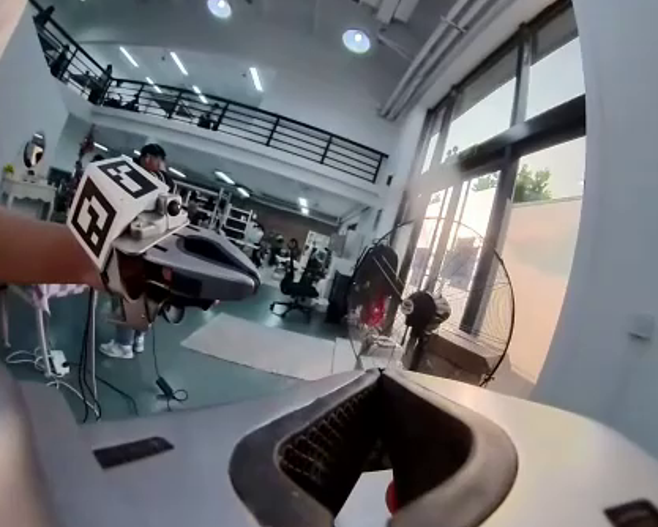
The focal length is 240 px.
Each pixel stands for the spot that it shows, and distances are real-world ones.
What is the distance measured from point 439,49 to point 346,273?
4.297 meters

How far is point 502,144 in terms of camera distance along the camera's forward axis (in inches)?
66.65

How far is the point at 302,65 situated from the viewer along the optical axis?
14.041ft

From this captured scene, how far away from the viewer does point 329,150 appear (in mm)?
5011

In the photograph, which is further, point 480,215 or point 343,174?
point 343,174

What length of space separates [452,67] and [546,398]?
15.044 feet

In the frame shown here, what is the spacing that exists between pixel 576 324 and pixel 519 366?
72.2cm

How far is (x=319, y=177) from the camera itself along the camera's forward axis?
198.04 inches

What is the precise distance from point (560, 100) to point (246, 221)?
6.069 meters

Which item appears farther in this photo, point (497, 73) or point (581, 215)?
point (497, 73)

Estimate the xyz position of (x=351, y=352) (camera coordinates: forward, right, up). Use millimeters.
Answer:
(2858, 246, -1104)

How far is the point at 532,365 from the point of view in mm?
1099

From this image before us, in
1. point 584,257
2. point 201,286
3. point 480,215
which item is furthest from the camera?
point 480,215

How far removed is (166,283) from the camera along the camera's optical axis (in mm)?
208

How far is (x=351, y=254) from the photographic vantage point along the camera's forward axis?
5.019 metres

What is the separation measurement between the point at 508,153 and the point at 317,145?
13.659 feet

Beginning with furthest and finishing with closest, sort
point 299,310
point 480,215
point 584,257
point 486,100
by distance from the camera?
point 299,310, point 486,100, point 480,215, point 584,257

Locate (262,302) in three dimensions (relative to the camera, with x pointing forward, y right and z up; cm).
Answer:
(398.6, -110.3, -63.4)

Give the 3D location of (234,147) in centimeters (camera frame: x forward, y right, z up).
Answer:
(485.9, -211.7, 244.9)

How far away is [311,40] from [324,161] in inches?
102.89

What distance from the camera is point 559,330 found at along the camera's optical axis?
0.732 m

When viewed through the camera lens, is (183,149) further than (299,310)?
Yes

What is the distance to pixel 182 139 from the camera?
4762 mm
